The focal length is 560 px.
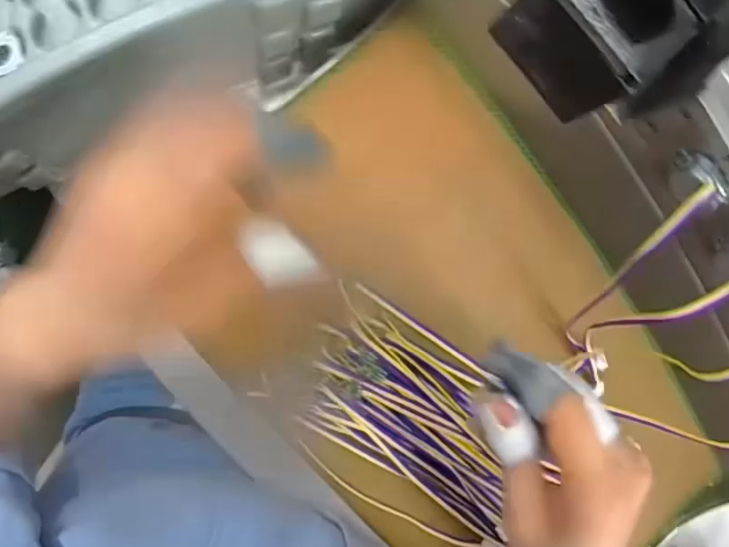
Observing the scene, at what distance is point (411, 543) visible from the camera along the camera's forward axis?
367 mm

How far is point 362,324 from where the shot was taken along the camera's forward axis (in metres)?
0.341

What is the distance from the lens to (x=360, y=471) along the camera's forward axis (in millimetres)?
352

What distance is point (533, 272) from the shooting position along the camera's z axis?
36.3 centimetres

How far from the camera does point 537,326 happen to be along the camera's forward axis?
1.211 ft

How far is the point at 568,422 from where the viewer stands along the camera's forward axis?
0.197 metres
